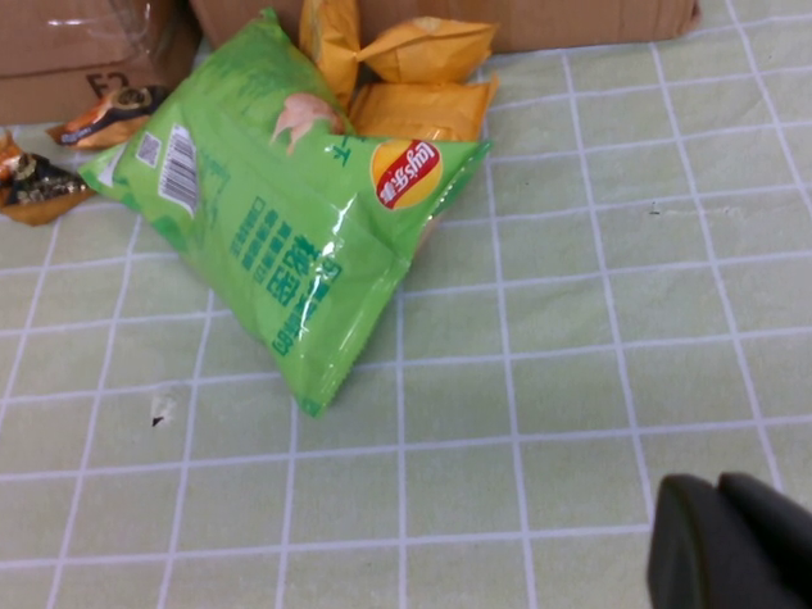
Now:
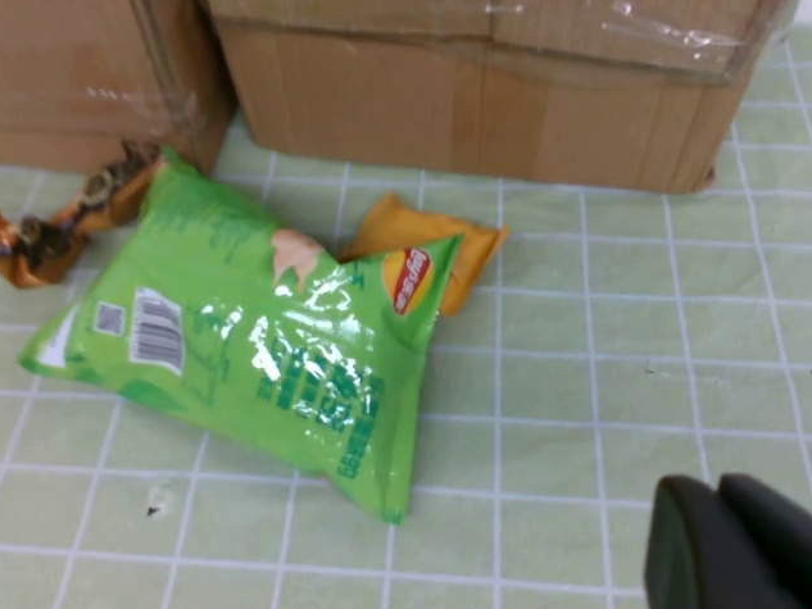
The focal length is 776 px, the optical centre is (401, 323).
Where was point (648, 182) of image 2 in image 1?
[631, 29]
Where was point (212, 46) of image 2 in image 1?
out of view
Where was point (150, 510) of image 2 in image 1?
[157, 421]
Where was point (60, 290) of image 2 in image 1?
[47, 232]
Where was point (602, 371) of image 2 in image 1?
[604, 221]
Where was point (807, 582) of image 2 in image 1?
on the gripper
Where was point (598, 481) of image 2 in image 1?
[611, 326]
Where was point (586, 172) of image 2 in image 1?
[565, 29]
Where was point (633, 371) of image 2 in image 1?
[637, 216]
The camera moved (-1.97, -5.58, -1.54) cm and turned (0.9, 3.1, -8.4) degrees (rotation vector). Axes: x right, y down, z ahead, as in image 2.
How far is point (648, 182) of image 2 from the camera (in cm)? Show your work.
In image 1: (631, 29)
Lens distortion: small
Without the rotation = (631, 29) rotated by (-0.9, -3.1, 8.4) degrees = (624, 80)
Shift in y = 80 - 182 = -102 px
Pixels from centre = 80 - 323 = -243 px
Depth = (focal length · move down - pixels from centre · move ahead) / shift = (776 · (-5.58) - (-243) · (-1.54)) / (-102) = (-4330.08 - 374.22) / (-102) = -4704.3 / (-102) = 46.1 cm
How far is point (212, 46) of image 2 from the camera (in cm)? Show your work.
In image 1: out of view, so can't triangulate
Depth ≈ 45.8 cm
